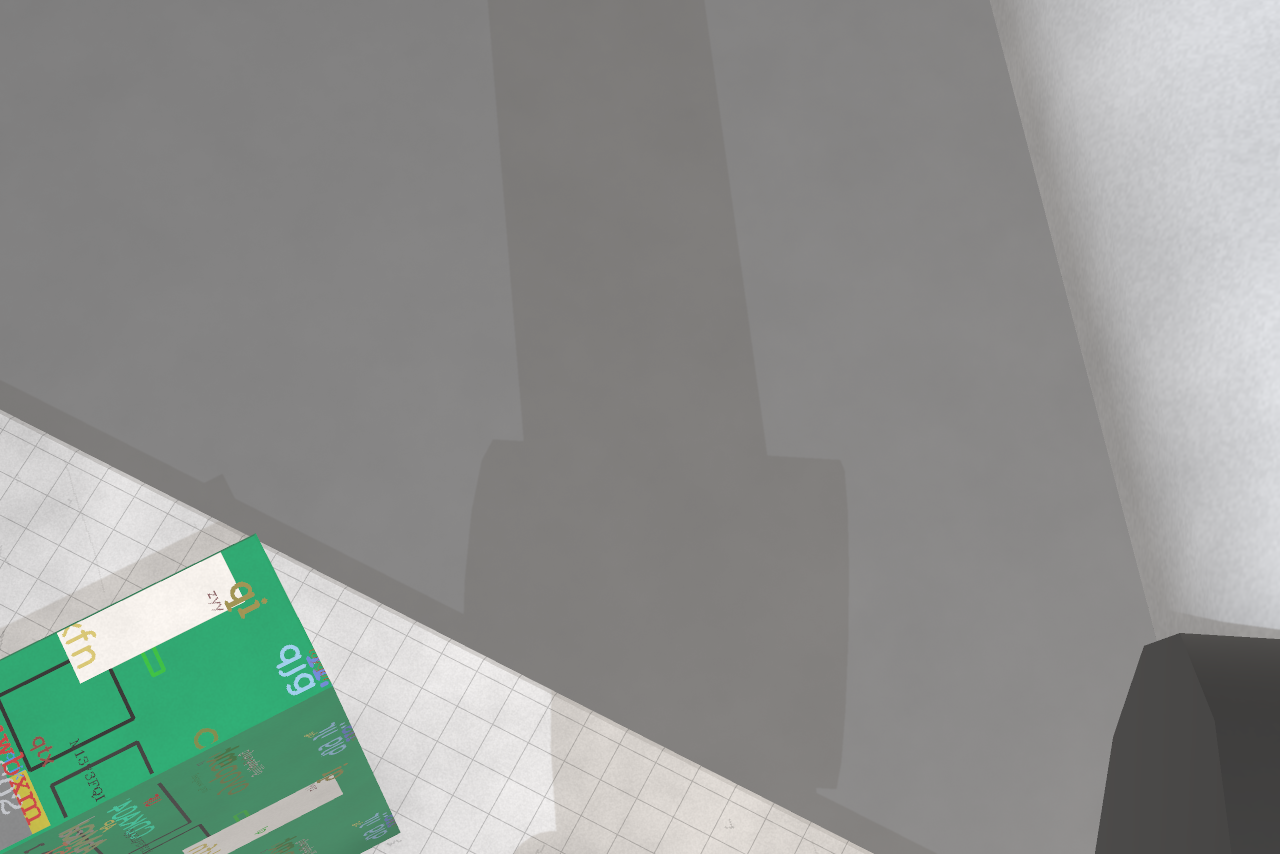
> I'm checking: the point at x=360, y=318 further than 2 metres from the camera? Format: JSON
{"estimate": false}
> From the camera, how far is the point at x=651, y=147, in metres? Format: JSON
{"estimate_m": 1.72}
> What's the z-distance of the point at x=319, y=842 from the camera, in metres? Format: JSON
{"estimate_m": 0.87}
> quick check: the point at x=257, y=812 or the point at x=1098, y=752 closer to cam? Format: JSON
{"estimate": "point at x=257, y=812"}
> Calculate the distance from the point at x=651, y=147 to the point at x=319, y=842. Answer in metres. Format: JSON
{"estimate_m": 0.92}
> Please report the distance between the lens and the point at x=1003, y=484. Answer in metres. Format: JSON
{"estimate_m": 1.62}
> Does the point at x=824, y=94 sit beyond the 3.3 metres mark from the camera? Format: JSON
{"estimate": false}
